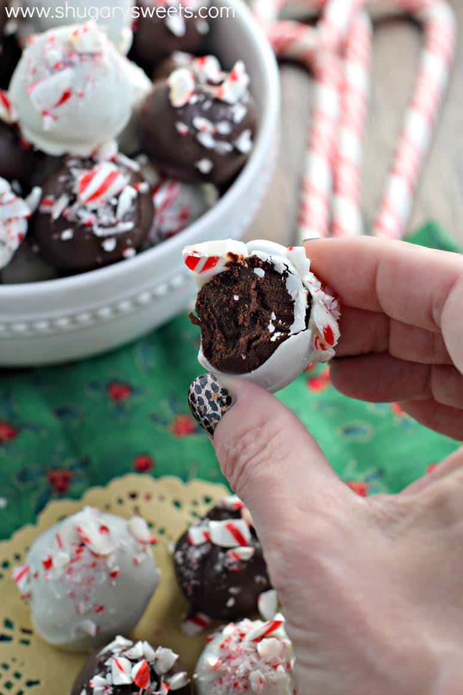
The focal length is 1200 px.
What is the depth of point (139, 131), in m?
0.35
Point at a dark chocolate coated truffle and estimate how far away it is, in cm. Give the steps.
Position in the image: (222, 564)
Endpoints: (221, 502), (224, 619)
Apparent size = √((224 − 221)² + (619 − 502)²) = 117 px
Actual size ≈ 3.1 cm
Depth = focal length × actual size ÷ apparent size = 1200 × 3.1 ÷ 117 = 31.8 cm
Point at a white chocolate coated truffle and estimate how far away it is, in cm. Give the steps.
Position in the image: (299, 293)
Endpoints: (225, 240), (319, 361)
Apparent size = √((319 − 225)² + (361 − 240)²) = 153 px
Actual size ≈ 3.4 cm
Depth = focal length × actual size ÷ apparent size = 1200 × 3.4 ÷ 153 = 26.7 cm
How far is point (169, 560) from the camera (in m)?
0.34
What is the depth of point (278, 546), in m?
0.25
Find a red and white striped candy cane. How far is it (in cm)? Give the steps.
Position in the image: (353, 129)
Endpoints: (344, 234), (361, 12)
Apparent size = √((361 − 344)² + (234 − 12)²) = 223 px
Actual size ≈ 7.9 cm
Depth = focal length × actual size ÷ apparent size = 1200 × 7.9 ÷ 223 = 42.5 cm
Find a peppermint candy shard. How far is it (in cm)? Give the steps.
Position in the image: (230, 533)
Endpoints: (209, 531), (250, 534)
Apparent size = √((250 − 209)² + (534 − 531)²) = 41 px
Actual size ≈ 1.1 cm
Depth = focal length × actual size ÷ apparent size = 1200 × 1.1 ÷ 41 = 32.2 cm
